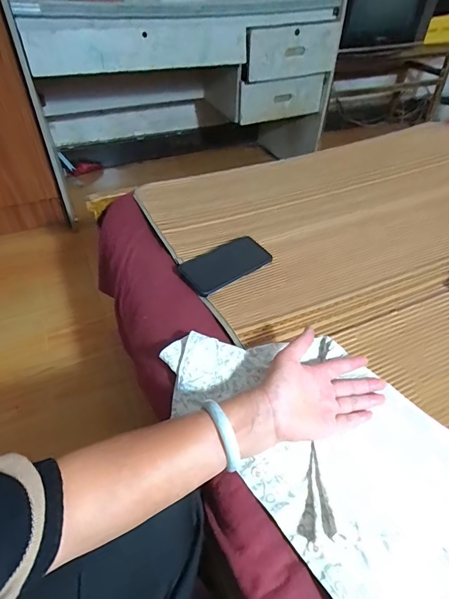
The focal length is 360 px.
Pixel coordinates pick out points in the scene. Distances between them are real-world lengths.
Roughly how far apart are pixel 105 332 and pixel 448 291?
919 millimetres

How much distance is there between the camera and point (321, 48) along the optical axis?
1.270 meters

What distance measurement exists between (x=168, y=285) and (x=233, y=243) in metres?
0.148

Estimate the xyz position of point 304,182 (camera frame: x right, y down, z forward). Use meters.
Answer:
(0.184, -0.268, 0.829)

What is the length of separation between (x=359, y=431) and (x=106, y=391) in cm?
75.4

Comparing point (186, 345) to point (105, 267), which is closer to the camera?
point (186, 345)

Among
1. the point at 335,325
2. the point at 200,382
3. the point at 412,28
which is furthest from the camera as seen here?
the point at 412,28

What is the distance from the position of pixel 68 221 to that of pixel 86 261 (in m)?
0.337

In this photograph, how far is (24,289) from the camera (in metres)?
1.237

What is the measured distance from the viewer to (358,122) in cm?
217.2

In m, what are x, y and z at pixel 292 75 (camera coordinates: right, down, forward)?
(0.249, -0.818, 1.315)

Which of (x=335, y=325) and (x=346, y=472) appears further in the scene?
(x=335, y=325)

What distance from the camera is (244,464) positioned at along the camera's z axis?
1.294 feet

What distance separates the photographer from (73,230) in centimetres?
151.4

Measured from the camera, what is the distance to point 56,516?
29.7cm

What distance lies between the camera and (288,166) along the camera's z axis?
88.3 cm

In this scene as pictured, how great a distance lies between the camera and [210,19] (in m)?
1.178

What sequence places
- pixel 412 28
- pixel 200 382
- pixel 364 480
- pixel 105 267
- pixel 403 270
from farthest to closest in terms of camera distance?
pixel 412 28 > pixel 105 267 > pixel 403 270 > pixel 200 382 > pixel 364 480

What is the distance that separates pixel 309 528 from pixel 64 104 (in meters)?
1.729

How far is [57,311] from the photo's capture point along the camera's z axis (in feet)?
3.710

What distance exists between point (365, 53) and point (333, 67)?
31.9 cm

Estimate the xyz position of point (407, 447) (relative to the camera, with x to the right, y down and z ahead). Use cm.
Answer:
(20.6, 16.6, 40.5)

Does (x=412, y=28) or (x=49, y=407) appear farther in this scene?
(x=412, y=28)
